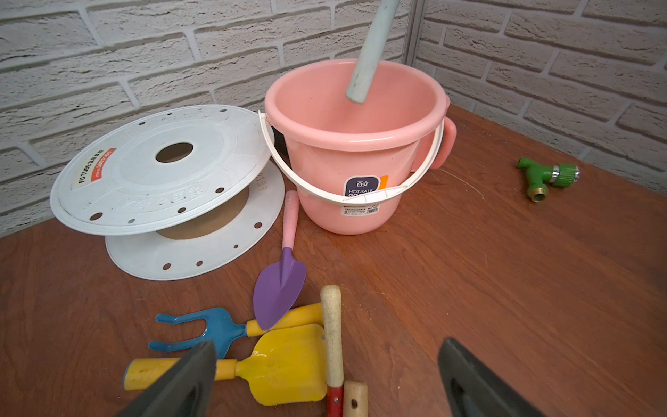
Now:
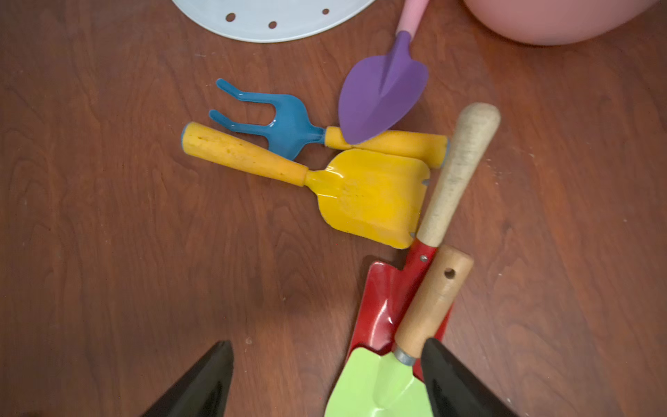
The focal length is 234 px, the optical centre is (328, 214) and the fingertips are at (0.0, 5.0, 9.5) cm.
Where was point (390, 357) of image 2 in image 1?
out of view
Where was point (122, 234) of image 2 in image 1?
out of view
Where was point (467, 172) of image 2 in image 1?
[336, 325]
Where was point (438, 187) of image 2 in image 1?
[326, 340]
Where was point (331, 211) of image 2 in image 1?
[262, 389]
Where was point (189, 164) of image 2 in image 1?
[124, 400]
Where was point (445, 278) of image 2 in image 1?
[352, 409]
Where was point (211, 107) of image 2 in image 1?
[150, 339]
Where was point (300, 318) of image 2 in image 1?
out of view
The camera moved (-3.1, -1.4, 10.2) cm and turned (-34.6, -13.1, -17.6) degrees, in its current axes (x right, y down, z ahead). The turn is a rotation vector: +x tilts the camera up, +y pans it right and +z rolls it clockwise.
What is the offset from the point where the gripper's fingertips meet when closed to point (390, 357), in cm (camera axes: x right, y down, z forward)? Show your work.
Match in image 1: out of view, so can't triangulate
Depth ≈ 18.0 cm
Right of the camera ≈ 4.8 cm
Down from the camera ≈ 10.3 cm
Offset = (right, down, depth) - fingertips = (4.8, 10.3, 18.0) - (0.0, 5.0, 9.5) = (4.8, 5.3, 8.5) cm
Between the fingers? no
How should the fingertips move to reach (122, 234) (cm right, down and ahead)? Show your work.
Match in image 1: out of view, so can't triangulate
Depth ≈ 22.6 cm
Right of the camera ≈ -19.9 cm
Down from the camera ≈ 1.7 cm
Offset = (right, down, depth) - fingertips = (-19.9, 1.7, 22.6) - (0.0, 5.0, 9.5) = (-19.9, -3.3, 13.1) cm
Between the fingers? no
